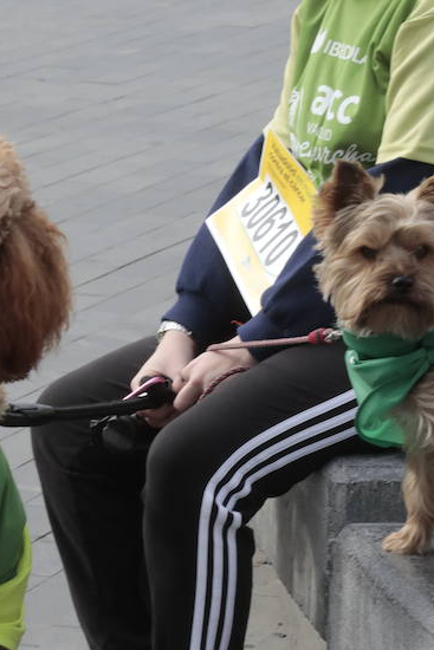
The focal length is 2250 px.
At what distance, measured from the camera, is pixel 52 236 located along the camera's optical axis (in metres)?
3.46

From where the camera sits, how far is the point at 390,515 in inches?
152

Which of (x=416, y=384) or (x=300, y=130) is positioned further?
(x=300, y=130)

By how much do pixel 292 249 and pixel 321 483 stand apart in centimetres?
41

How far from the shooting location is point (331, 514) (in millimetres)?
3891

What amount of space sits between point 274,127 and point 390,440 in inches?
35.7

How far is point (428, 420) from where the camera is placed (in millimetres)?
3449

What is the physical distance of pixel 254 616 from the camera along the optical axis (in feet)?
15.4

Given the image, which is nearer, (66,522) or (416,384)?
(416,384)

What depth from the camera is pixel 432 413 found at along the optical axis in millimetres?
3442

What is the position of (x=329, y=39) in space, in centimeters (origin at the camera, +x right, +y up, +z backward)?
(21, 52, -412)

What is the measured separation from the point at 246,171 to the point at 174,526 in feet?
3.03

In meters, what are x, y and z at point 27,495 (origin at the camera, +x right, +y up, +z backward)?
(-0.43, -0.39, -5.20)

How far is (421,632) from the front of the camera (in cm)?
340

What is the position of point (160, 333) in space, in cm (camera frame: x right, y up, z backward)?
(-11, -2, -424)

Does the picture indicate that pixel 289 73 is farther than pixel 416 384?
Yes

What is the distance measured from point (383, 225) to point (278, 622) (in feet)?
4.83

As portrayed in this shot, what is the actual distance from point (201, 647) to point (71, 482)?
488 millimetres

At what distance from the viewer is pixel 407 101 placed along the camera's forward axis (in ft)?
12.6

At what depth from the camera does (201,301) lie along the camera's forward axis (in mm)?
4274

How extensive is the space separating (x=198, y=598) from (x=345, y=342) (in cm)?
49
